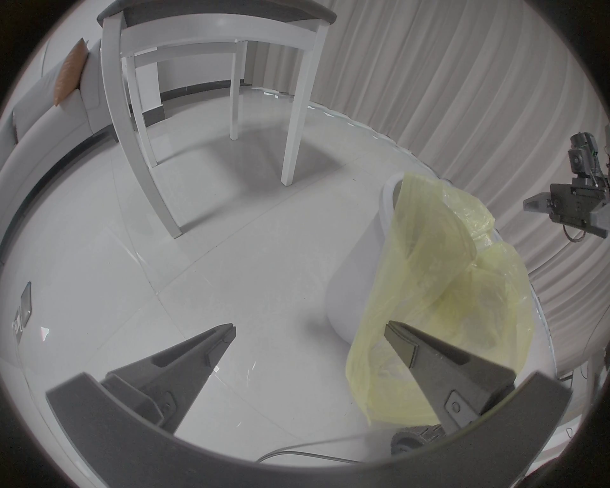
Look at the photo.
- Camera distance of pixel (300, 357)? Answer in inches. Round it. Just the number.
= 10
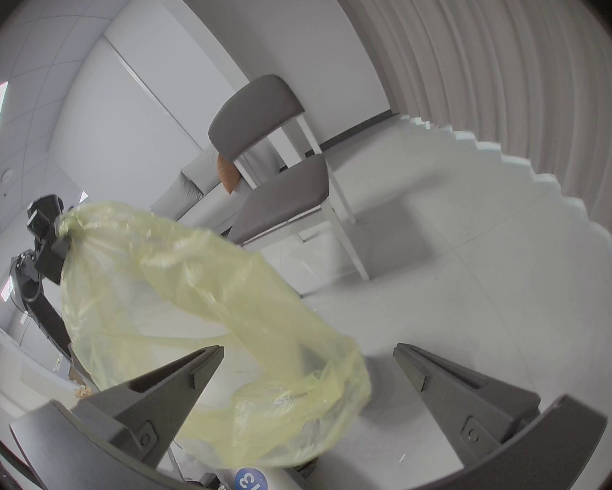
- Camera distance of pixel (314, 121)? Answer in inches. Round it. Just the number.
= 72
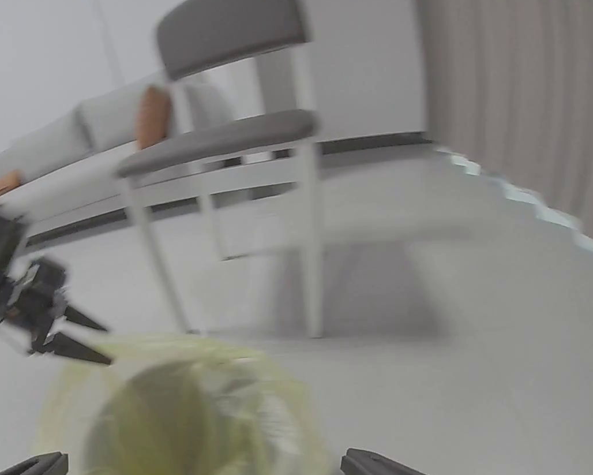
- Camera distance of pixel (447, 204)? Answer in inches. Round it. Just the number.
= 50
